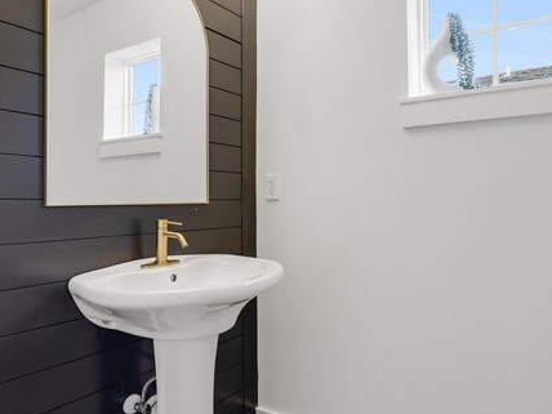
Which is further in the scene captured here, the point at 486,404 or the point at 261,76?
the point at 261,76

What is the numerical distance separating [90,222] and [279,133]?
806mm

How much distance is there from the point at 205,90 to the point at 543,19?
1.19 meters

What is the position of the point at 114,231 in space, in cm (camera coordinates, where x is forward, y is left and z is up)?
(136, 49, -7)

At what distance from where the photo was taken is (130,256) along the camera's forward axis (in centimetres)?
140

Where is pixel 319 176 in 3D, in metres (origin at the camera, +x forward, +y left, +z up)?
(1.64, -0.17, 0.12)

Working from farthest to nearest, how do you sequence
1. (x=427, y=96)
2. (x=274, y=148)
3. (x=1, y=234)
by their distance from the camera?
(x=274, y=148) → (x=427, y=96) → (x=1, y=234)

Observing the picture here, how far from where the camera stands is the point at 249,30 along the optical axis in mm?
1812

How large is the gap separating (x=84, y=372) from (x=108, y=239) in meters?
0.38

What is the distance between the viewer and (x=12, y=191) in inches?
44.1

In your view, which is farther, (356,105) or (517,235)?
(356,105)

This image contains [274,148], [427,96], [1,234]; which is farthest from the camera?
[274,148]

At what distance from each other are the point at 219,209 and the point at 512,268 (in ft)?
3.50

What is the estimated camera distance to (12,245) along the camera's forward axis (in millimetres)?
1124

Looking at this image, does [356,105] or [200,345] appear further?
[356,105]

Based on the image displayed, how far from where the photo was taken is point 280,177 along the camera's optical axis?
5.78 feet

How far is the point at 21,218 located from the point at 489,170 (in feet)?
4.32

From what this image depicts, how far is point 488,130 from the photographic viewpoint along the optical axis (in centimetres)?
125

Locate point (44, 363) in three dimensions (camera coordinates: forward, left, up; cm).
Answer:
(118, 60, -41)

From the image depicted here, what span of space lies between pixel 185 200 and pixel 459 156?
0.97m

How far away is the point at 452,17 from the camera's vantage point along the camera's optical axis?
1387 mm

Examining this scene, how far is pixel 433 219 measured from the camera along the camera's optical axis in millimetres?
1356

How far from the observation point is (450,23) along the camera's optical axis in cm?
138
